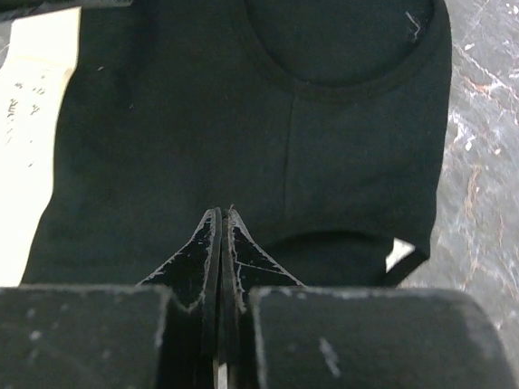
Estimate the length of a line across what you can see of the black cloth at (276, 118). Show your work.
Physical size: about 19.8 cm
Edges: (59, 117), (446, 120)
Size in the image = sqrt((446 - 59)^2 + (120 - 117)^2) = 387 px
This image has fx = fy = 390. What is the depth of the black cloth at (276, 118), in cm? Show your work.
Distance = focal length * physical size / size in the image = 390 * 19.8 / 387 = 20.0 cm
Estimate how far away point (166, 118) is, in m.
0.208
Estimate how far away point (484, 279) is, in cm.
20.6
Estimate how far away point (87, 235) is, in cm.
20.3
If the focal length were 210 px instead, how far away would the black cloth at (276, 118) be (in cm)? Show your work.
Distance = focal length * physical size / size in the image = 210 * 19.8 / 387 = 10.7 cm
